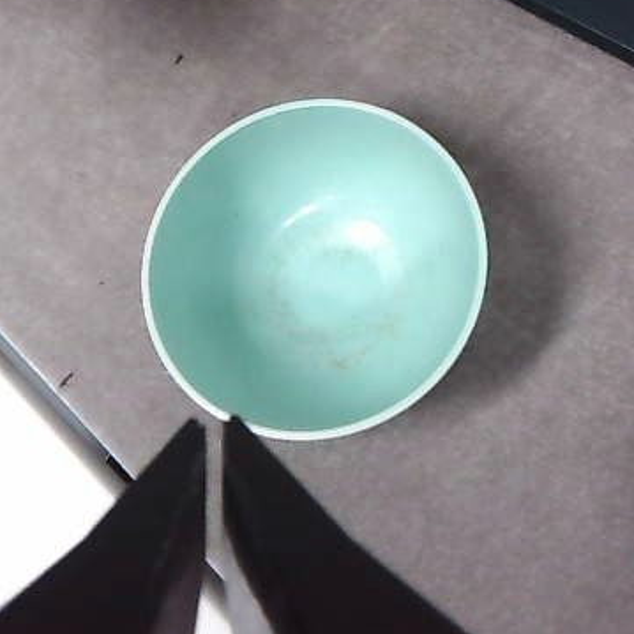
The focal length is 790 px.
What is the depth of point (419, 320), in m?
0.29
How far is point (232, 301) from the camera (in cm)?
31.9
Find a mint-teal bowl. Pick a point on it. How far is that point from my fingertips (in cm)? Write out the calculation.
Where the fingertips would meet: pixel (216, 444), depth ≈ 12.3 cm
Mint-teal bowl: pixel (315, 264), depth ≈ 32.4 cm
Forward = object depth - fingertip depth = 32.4 - 12.3 = 20.1 cm
Right of the fingertips ≈ 4.2 cm
Down from the fingertips ≈ -2.5 cm
Straight-line distance = √(forward² + right² + down²) = √(20.1² + 4.2² + (-2.5)²) = 20.7 cm
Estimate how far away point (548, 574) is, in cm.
26.9
